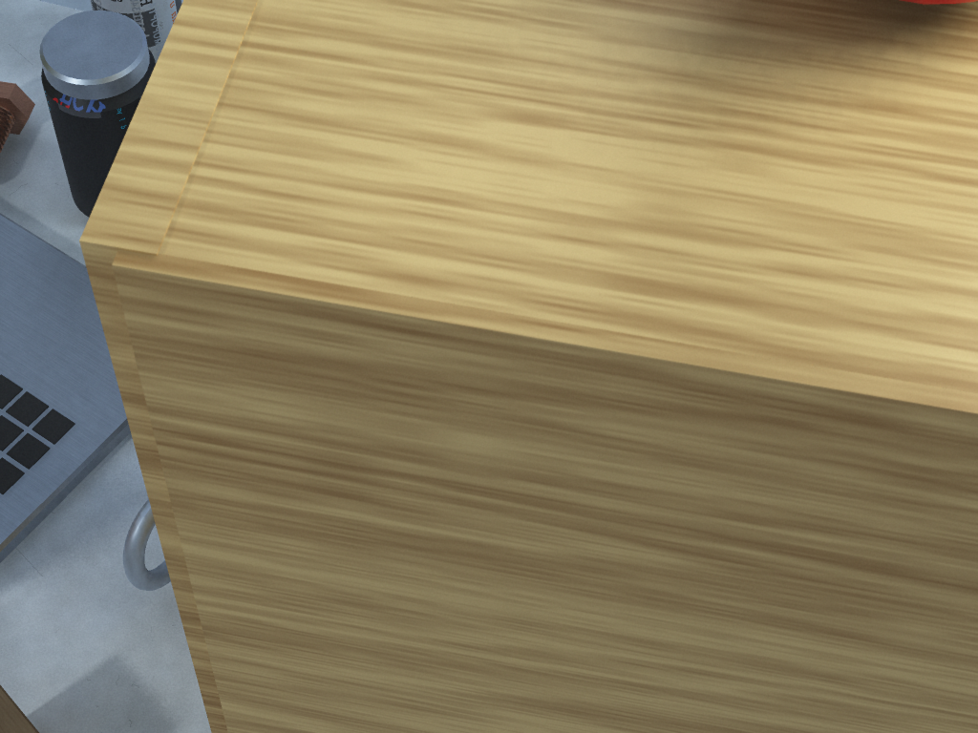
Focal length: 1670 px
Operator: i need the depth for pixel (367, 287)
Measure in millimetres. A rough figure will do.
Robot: 281 millimetres
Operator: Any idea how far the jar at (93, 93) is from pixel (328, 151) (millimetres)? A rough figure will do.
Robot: 630 millimetres
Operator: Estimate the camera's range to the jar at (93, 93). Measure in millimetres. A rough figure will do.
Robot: 892 millimetres
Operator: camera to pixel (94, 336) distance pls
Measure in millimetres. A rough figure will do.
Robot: 923 millimetres
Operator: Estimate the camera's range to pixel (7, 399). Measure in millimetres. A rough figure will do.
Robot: 896 millimetres
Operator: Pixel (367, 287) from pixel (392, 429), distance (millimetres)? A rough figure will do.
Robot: 36 millimetres
